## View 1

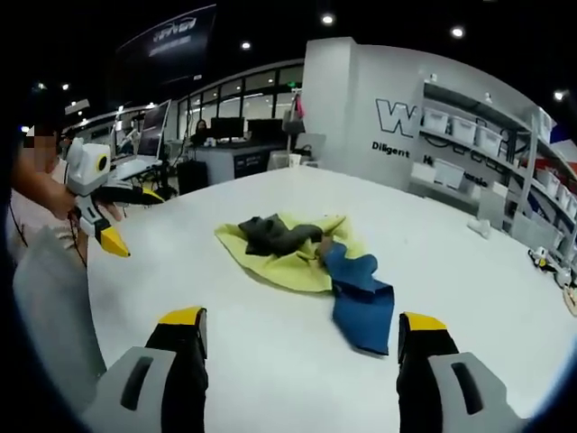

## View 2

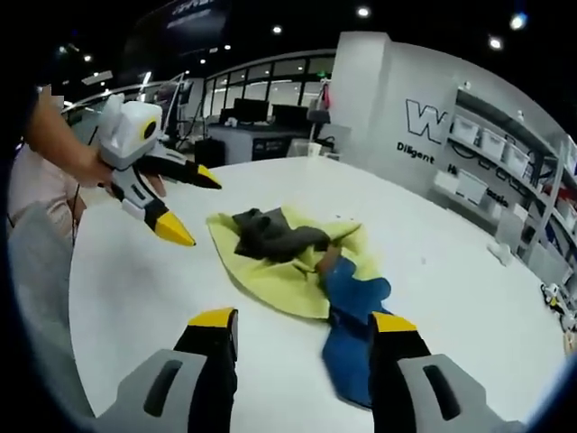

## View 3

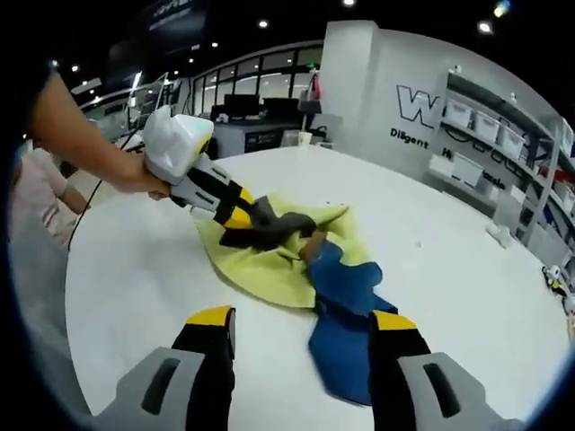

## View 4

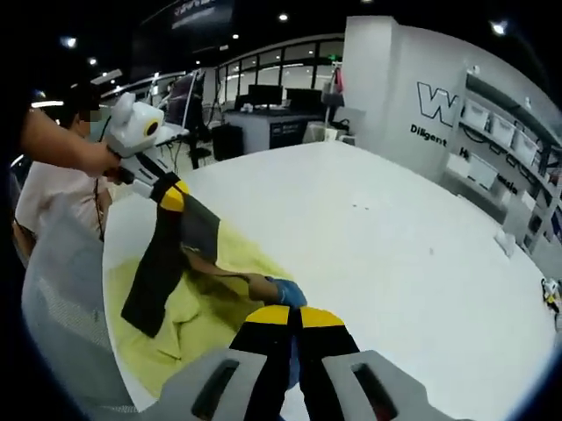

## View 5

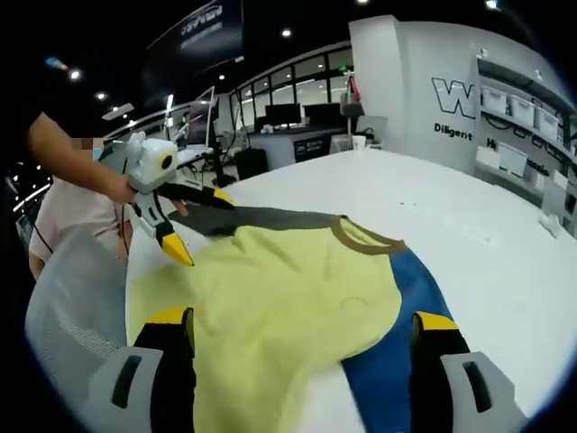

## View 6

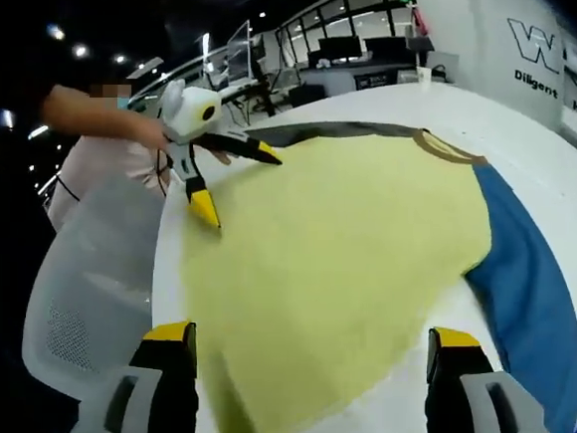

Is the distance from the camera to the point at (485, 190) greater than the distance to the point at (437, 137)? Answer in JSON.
{"estimate": false}

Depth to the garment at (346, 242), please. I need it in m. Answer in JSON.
{"estimate_m": 0.19}

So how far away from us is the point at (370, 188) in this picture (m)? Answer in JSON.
{"estimate_m": 0.23}

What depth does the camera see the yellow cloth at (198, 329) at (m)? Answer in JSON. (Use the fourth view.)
{"estimate_m": 0.19}

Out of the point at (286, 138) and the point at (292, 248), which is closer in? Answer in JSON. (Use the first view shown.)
{"estimate": "point at (292, 248)"}

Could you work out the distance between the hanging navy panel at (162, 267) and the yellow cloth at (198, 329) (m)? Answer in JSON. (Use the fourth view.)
{"estimate_m": 0.12}

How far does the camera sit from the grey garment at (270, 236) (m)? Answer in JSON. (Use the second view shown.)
{"estimate_m": 0.27}

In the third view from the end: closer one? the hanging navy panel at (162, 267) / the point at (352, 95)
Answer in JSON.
{"estimate": "hanging navy panel at (162, 267)"}

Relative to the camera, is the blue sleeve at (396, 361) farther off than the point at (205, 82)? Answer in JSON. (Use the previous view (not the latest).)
{"estimate": false}

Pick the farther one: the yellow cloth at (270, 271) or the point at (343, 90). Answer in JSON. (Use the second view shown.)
{"estimate": "point at (343, 90)"}

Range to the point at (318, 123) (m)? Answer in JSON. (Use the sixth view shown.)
{"estimate_m": 0.45}

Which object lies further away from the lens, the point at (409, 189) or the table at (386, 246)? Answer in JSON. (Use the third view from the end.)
{"estimate": "point at (409, 189)"}

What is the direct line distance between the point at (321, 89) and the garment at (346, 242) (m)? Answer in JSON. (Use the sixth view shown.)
{"estimate_m": 2.55}

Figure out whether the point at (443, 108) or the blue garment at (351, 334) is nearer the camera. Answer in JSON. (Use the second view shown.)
{"estimate": "blue garment at (351, 334)"}

